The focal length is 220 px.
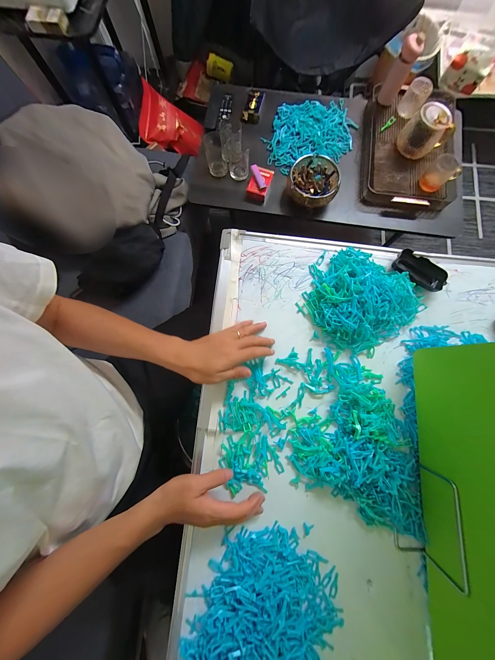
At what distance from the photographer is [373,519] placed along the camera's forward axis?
0.389m

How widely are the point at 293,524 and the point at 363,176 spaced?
891mm

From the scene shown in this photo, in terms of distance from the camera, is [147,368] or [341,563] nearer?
[341,563]

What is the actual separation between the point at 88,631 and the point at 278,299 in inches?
49.04

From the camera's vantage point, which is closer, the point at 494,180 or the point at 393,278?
the point at 393,278

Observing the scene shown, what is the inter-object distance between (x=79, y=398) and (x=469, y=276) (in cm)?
79.7

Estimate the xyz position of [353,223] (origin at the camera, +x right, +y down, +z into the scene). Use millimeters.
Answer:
(303, -304, 629)

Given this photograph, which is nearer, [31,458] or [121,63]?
[31,458]

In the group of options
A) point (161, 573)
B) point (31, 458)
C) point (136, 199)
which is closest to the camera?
point (31, 458)

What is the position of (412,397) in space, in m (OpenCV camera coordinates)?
(0.327, 0.134, 0.435)

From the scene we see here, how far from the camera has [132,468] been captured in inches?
16.52

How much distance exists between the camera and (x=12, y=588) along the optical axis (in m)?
0.285

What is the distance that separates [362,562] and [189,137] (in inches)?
60.89

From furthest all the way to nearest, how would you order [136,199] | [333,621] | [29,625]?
[136,199] → [333,621] → [29,625]

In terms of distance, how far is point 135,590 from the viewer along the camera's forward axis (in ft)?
2.608

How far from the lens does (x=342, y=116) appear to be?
677 millimetres

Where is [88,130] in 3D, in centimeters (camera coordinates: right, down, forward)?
(-43.0, -54.2, 59.7)

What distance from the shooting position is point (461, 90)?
90.2cm

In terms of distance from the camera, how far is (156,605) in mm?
761

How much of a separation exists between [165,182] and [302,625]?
3.453 ft

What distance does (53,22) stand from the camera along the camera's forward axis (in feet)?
2.069

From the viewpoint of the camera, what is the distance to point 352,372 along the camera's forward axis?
43.9cm

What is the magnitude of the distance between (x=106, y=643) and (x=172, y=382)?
94.5 centimetres
